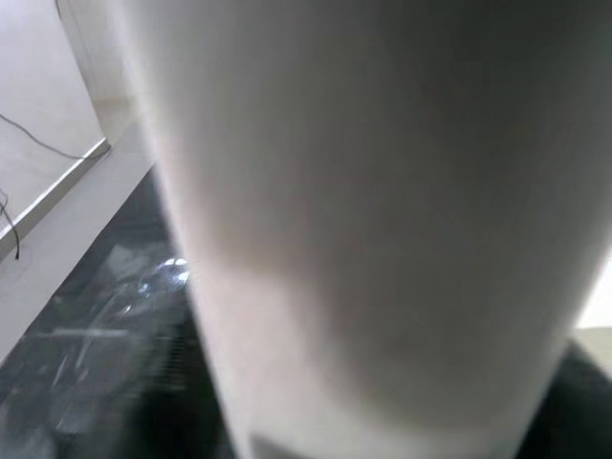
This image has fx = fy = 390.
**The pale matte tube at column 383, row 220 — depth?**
5 cm

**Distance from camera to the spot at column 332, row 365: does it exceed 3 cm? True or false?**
true

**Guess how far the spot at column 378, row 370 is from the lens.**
7 cm

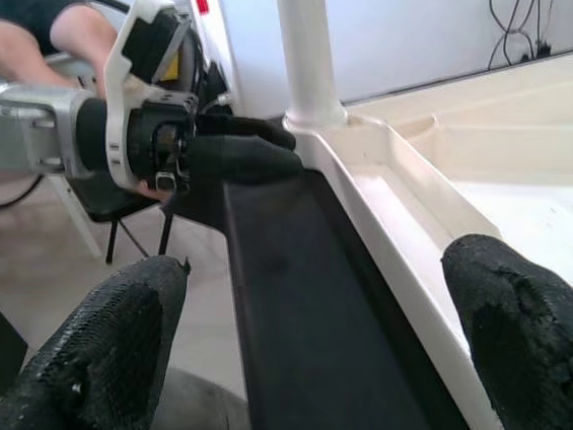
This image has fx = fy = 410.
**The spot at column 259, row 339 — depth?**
20 cm

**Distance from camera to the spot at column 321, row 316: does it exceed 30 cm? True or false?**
false

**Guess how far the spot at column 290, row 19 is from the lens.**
28 cm

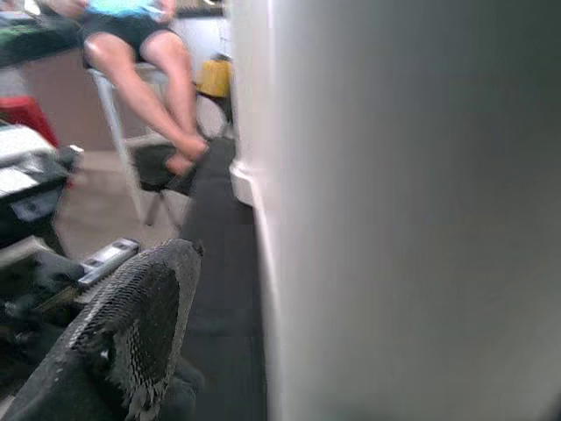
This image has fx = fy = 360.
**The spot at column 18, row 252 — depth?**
16 cm

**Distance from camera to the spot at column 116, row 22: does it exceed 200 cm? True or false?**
false

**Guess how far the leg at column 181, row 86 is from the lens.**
99 cm

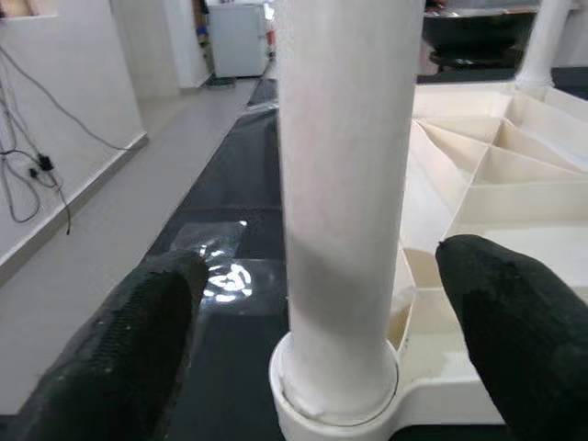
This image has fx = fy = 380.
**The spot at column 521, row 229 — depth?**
29 cm

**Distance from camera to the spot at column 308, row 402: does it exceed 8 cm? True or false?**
true

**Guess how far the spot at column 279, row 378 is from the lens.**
16 cm

